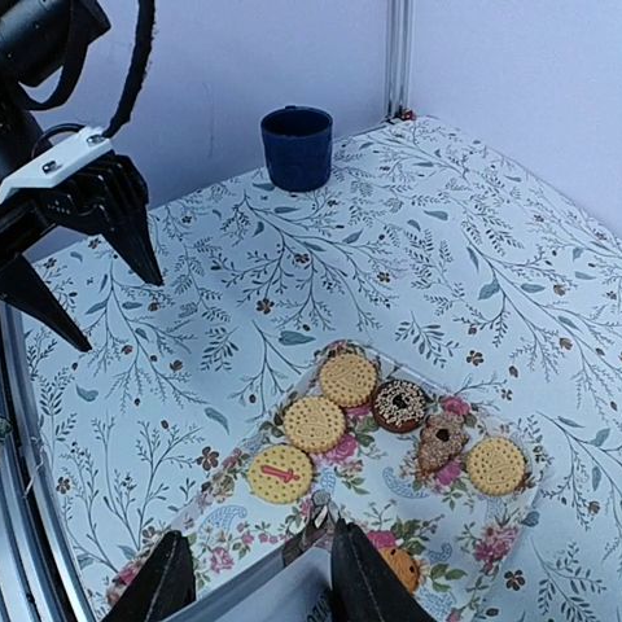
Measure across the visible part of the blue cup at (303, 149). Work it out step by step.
Real size ≈ 8.1 cm
Opposite edges: (264, 149), (331, 149)
Apparent size = 331 − 264 = 67 px
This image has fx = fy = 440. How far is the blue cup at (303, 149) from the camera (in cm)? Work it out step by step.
Depth = focal length × real size ÷ apparent size = 440 × 8.1 ÷ 67 = 53.2 cm
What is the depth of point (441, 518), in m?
0.281
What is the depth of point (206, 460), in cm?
33.6
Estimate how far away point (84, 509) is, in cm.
31.2
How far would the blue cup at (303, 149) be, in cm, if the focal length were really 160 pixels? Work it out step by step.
Depth = focal length × real size ÷ apparent size = 160 × 8.1 ÷ 67 = 19.3 cm
